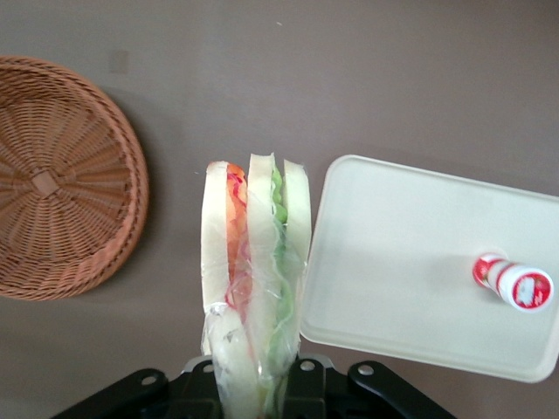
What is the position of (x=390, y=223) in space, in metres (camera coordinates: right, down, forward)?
(0.149, 0.013, 0.463)

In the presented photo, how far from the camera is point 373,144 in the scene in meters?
0.45

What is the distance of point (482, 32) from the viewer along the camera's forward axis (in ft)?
1.43

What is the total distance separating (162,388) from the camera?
105 mm

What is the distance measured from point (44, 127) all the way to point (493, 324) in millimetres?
668

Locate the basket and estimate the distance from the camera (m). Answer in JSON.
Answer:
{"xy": [105, 228], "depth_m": 0.453}

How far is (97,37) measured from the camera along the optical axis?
17.20 inches

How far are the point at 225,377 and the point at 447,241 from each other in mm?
435

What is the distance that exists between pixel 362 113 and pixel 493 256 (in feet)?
0.86

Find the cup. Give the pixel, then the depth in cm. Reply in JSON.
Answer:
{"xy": [515, 285], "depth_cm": 39.0}

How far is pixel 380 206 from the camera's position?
460 millimetres

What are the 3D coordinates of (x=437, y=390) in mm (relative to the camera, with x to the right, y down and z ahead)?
(228, 259, 495)

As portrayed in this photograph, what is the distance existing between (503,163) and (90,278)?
1.831 feet

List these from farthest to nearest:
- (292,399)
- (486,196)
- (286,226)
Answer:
(486,196)
(286,226)
(292,399)

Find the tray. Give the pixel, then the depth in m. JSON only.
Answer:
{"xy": [383, 297], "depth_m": 0.476}

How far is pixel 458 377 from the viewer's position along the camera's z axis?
49.2 cm

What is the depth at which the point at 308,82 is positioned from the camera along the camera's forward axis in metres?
0.44

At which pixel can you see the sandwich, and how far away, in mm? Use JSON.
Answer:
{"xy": [254, 252], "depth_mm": 128}

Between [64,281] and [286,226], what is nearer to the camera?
[286,226]

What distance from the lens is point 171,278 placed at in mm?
475

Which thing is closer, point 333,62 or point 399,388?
point 399,388
